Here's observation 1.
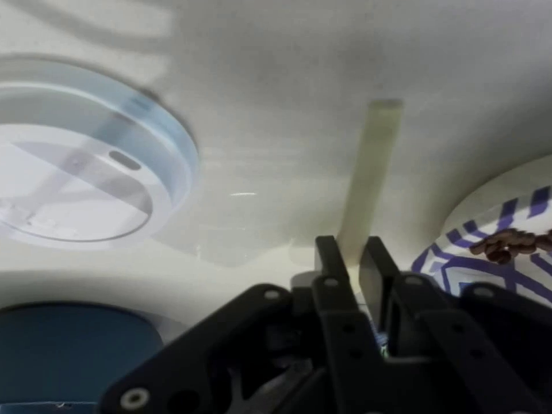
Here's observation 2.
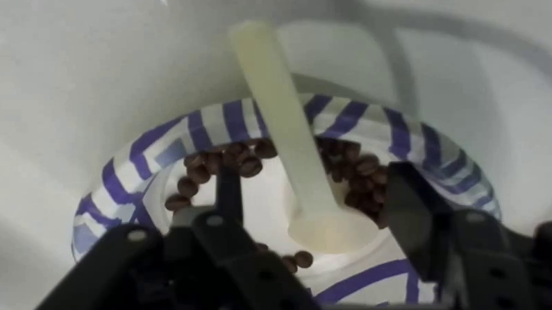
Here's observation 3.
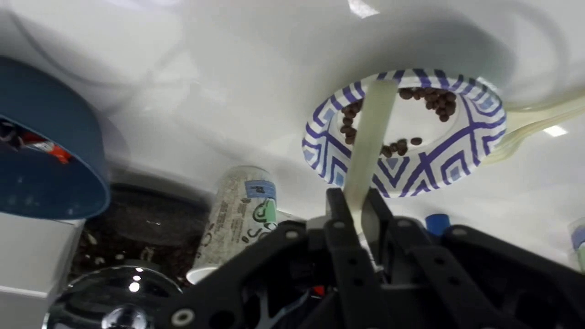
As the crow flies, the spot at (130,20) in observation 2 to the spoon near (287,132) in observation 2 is 0.067 m.
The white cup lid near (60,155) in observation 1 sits 0.138 m from the camera.
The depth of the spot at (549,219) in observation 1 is 0.230 m.
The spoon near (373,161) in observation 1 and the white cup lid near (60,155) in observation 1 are 0.118 m apart.
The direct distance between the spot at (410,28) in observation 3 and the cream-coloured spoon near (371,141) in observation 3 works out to 0.100 m.
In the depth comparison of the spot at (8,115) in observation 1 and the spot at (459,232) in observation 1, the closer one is the spot at (8,115) in observation 1.
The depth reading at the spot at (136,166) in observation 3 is 0.364 m.
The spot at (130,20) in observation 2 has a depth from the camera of 0.154 m.
